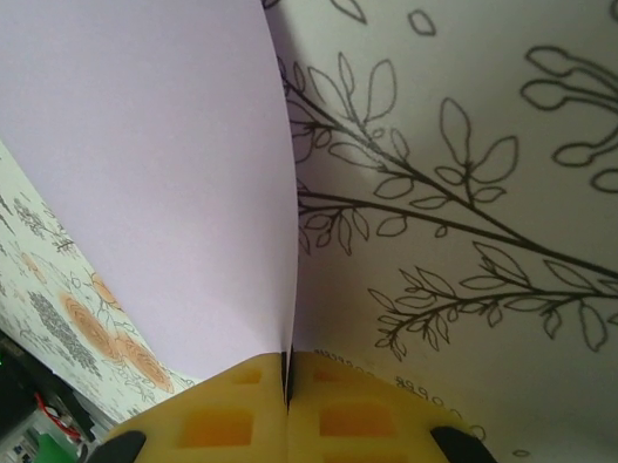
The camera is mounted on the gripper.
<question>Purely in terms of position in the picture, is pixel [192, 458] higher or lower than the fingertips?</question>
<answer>lower</answer>
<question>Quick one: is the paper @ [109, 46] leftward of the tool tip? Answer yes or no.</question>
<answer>yes</answer>
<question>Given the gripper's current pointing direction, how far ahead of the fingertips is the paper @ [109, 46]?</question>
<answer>about 0.6 inches</answer>
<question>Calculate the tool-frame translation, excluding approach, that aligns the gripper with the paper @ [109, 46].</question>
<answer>1.2 inches left and 2.5 inches up</answer>
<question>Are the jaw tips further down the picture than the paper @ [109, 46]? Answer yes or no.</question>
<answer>yes</answer>
